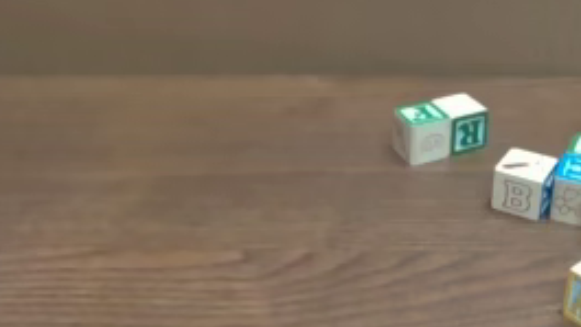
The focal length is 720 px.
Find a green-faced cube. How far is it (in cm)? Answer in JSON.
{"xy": [468, 115], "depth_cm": 48.6}
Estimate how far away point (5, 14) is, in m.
0.649
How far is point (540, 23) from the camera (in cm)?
60.7
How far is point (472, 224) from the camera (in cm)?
42.4
